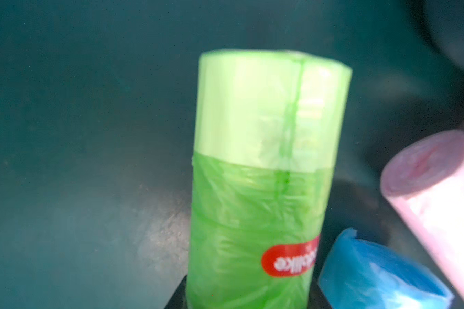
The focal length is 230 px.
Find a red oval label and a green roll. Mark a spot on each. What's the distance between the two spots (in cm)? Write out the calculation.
Red oval label: pixel (286, 261), depth: about 6.1 cm
Green roll: pixel (272, 97), depth: about 5.5 cm
Difference across the image: about 3.9 cm
Depth difference = 6.1 - 5.5 = 0.6 cm
Distance = sqrt(difference across the image^2 + depth difference^2) = sqrt(3.9^2 + 0.6^2) = 3.9 cm
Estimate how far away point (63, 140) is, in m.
0.132
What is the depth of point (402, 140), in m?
0.124
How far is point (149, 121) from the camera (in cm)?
12.9
